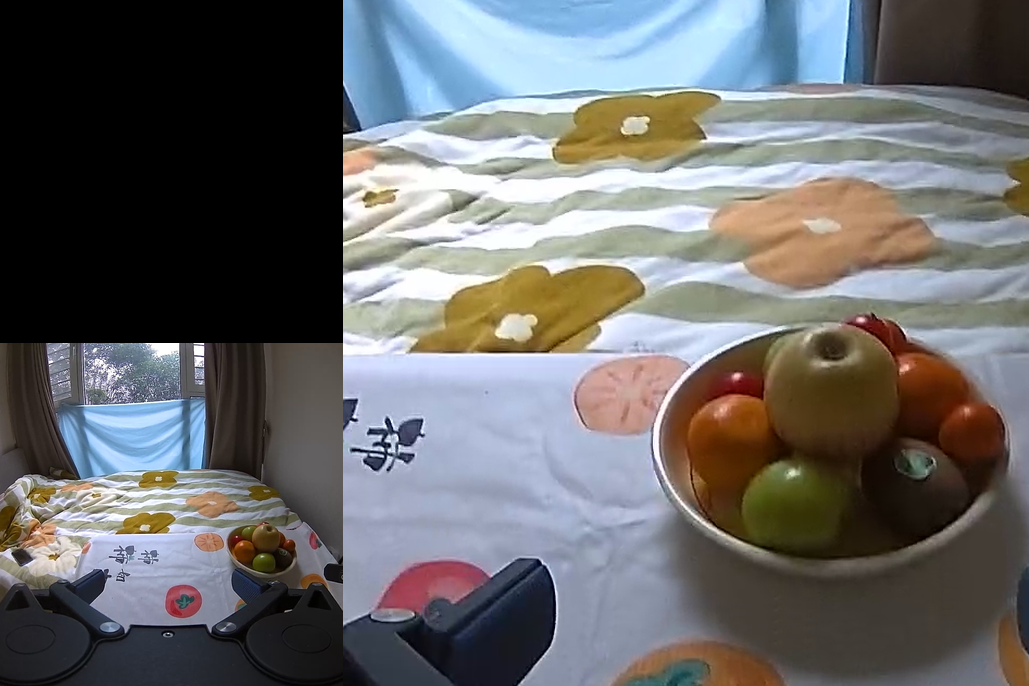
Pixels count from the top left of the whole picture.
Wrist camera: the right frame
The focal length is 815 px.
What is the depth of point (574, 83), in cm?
170.6
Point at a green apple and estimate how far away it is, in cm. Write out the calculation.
Pixel: (797, 508)
Edge pixels: (744, 489), (845, 522)
Size in pixels = √((845 - 744)² + (522 - 489)²) = 106 px
True size ≈ 5.3 cm
Depth = focal length × true size / size in pixels = 815 × 5.3 / 106 = 40.8 cm
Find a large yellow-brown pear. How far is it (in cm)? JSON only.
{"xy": [832, 390], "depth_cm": 40.5}
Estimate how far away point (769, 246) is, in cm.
103.2
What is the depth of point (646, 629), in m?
0.395
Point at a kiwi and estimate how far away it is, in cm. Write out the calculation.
Pixel: (917, 483)
Edge pixels: (886, 448), (946, 526)
Size in pixels = √((946 - 886)² + (526 - 448)²) = 98 px
True size ≈ 5.2 cm
Depth = focal length × true size / size in pixels = 815 × 5.2 / 98 = 43.2 cm
